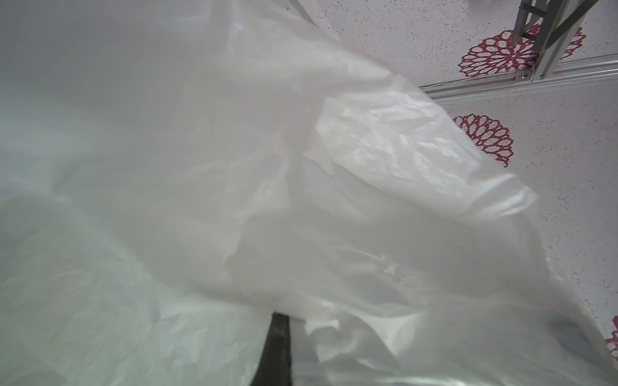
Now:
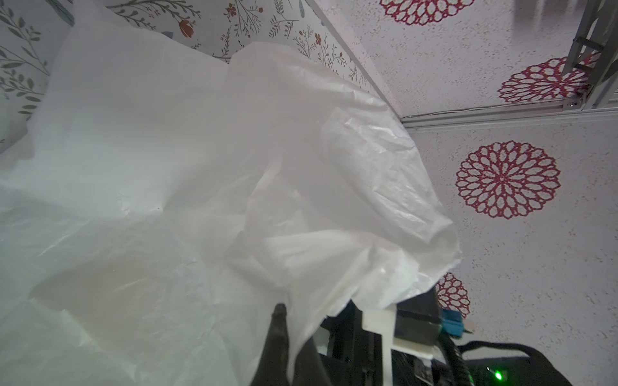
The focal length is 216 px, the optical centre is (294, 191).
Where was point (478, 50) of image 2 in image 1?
[438, 23]
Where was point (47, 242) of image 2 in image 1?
out of view
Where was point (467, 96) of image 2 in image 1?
[431, 71]
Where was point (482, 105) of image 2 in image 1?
[445, 80]
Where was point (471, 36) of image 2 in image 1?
[431, 8]
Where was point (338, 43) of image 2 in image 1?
[301, 16]
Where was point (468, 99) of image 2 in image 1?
[432, 75]
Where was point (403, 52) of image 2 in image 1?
[368, 26]
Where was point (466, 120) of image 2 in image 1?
[431, 95]
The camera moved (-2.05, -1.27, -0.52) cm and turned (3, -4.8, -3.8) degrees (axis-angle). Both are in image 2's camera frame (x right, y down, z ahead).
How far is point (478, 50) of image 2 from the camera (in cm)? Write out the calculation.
Same point in image 1: (438, 23)
Lens distortion: small, but non-square pixels can throw off triangulation
Estimated depth ~ 46.9 cm
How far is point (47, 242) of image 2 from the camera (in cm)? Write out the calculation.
Same point in image 1: out of view, so can't triangulate
Estimated depth ~ 14.6 cm
